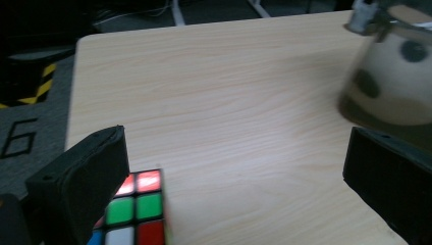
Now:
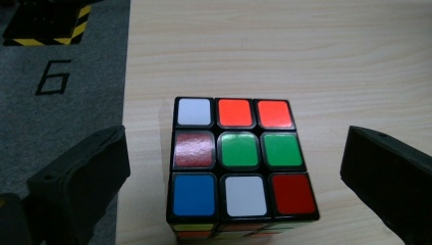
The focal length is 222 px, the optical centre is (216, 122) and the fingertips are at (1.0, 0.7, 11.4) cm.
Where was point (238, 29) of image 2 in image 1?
[160, 98]
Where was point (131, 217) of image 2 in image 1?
out of view
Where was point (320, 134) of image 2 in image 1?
[215, 178]
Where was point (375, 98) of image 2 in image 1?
[261, 141]
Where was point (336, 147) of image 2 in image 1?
[229, 186]
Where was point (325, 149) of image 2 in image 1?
[219, 189]
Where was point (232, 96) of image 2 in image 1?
[150, 157]
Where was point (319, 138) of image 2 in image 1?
[214, 181]
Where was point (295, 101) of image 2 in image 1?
[199, 154]
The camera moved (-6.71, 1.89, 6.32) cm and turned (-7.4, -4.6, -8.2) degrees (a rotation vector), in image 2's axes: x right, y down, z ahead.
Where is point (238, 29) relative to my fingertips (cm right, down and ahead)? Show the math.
In image 1: (160, 98)
Lens distortion: small
Without the rotation = (160, 98) rotated by (7.4, 4.6, 8.2) degrees = (184, 63)
Disparity in x = 184 - 238 = -54 px
Pixels from centre = 184 - 216 = -32 px
Depth = (focal length * move right - pixels from centre * move ahead) / disparity = (222 * (-6.71) - (-32) * 6.32) / (-54) = (-1489.62 - (-202.24)) / (-54) = -1287.38 / (-54) = 23.8 cm
Right of the camera ~ 2.5 cm
Down from the camera ~ -10.1 cm
From the fingertips = (right, down, depth) - fingertips = (2.5, -10.1, 23.8) - (1.0, 0.7, 11.4) = (1.5, -10.8, 12.4) cm
If I closed now, would that point be between the fingertips? no
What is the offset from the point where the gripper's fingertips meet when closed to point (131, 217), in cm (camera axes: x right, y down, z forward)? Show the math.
In image 1: out of view, so can't triangulate
Estimated depth ~ 12.6 cm
Right of the camera = (x - centre x) * depth / focal length = (131 - 216) * 12.6 / 222 = -4.8 cm
Down from the camera = (y - centre y) * depth / focal length = (217 - 122) * 12.6 / 222 = 5.4 cm
From the fingertips = (right, down, depth) - fingertips = (-4.8, 5.4, 12.6) - (1.0, 0.7, 11.4) = (-5.8, 4.7, 1.2) cm
If I closed now, would that point be between the fingertips? no
